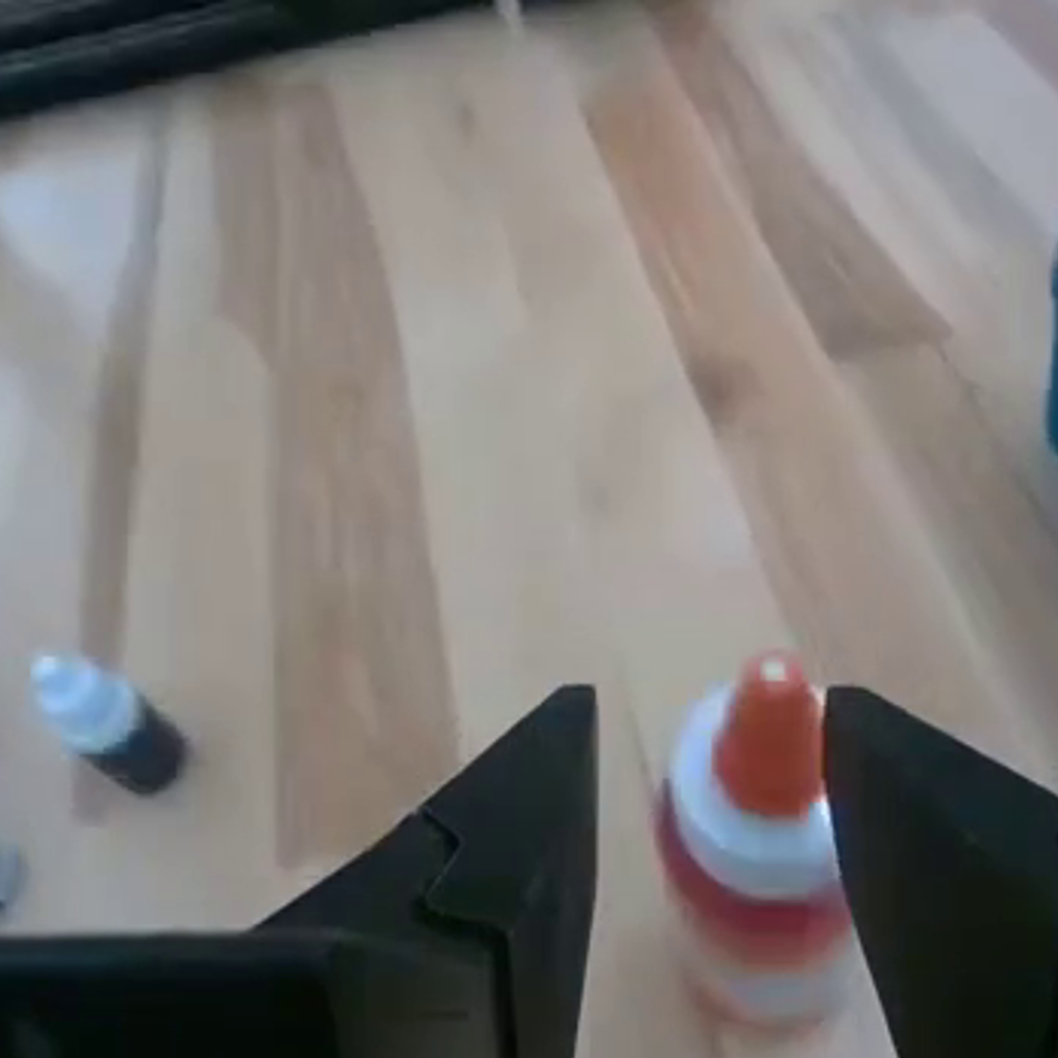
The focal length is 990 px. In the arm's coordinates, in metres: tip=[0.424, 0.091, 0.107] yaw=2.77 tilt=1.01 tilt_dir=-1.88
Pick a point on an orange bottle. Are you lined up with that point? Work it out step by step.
Orange bottle: at (743, 837)
Spot straight below the gripper: (715, 777)
Gap right in the picture ~ 0.003 m
Gap up in the picture ~ -0.004 m
Picture right, in the arm's axes = (cos(yaw), sin(yaw)) = (cos(2.77), sin(2.77)) = (-0.932, 0.363)
Picture up, in the arm's axes = (-sin(yaw), cos(yaw)) = (-0.363, -0.932)
Move = gap right * picture right + gap up * picture up = 0.003 * (-0.932, 0.363) + (-0.004) * (-0.363, -0.932) = (-0.001, 0.005) m
Goal = tip + move = (0.424, 0.091) + (-0.001, 0.005) = (0.423, 0.096) m
Distance to move = sqrt((-0.001)**2 + 0.005**2) = 0.005 m
Lined up (within 0.02 m)? 0.005 < 0.02, so yes
